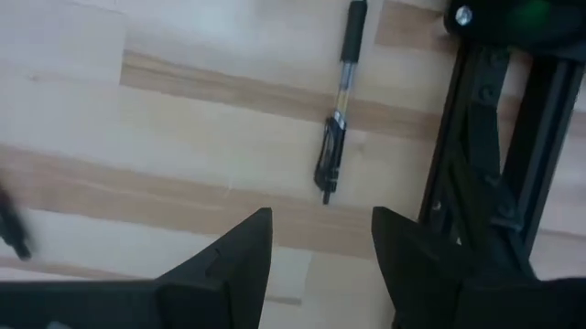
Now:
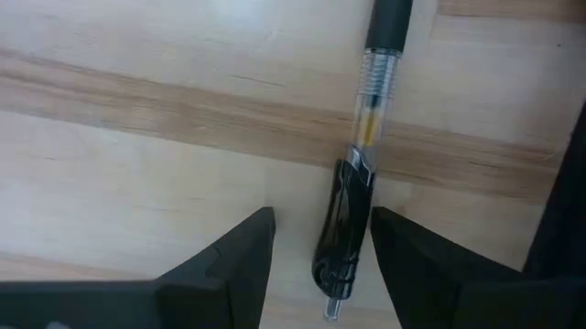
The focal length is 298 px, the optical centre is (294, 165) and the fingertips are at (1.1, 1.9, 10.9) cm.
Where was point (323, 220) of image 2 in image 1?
[320, 150]
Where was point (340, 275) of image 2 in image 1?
[330, 178]
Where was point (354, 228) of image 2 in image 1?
[337, 154]
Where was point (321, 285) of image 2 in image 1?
[318, 185]
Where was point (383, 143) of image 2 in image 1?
[350, 110]
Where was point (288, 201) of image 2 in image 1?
[299, 140]
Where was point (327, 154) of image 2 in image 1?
[320, 115]
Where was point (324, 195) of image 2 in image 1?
[319, 137]
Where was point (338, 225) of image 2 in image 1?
[327, 153]
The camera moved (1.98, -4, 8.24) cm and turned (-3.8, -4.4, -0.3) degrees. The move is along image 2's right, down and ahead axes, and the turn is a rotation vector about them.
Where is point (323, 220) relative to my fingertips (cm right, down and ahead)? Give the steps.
In image 1: (320, 150)
Lens distortion: small
With the camera's turn undone = (320, 150) rotated by (3.8, 4.4, 0.3) degrees = (344, 130)
Shift in y = 130 - 220 = -90 px
Pixels from centre = 130 - 165 = -35 px
Depth = (focal length * move down - pixels from centre * move ahead) / shift = (298 * (-4) - (-35) * 8.24) / (-90) = (-1192 - (-288.4)) / (-90) = -903.6 / (-90) = 10.0 cm
Right of the camera = (x - centre x) * depth / focal length = (323 - 294) * 10.0 / 298 = 1.0 cm
Down from the camera = (y - centre y) * depth / focal length = (220 - 165) * 10.0 / 298 = 1.8 cm
Offset = (right, down, depth) - fingertips = (1.0, 1.8, 10.0) - (1.1, 1.9, 10.9) = (-0.1, -0.1, -0.9) cm
Would the fingertips close on that exact spot? yes
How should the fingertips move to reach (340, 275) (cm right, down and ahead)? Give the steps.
In image 1: (330, 178)
Lens distortion: small
With the camera's turn undone = (330, 178) rotated by (3.8, 4.4, 0.3) degrees = (353, 159)
Shift in y = 159 - 275 = -116 px
Pixels from centre = 159 - 165 = -6 px
Depth = (focal length * move down - pixels from centre * move ahead) / shift = (298 * (-4) - (-6) * 8.24) / (-116) = (-1192 - (-49.44)) / (-116) = -1142.56 / (-116) = 9.8 cm
Right of the camera = (x - centre x) * depth / focal length = (340 - 294) * 9.8 / 298 = 1.5 cm
Down from the camera = (y - centre y) * depth / focal length = (275 - 165) * 9.8 / 298 = 3.6 cm
Offset = (right, down, depth) - fingertips = (1.5, 3.6, 9.8) - (1.1, 1.9, 10.9) = (0.4, 1.7, -1.1) cm
Would the fingertips close on that exact spot? maybe
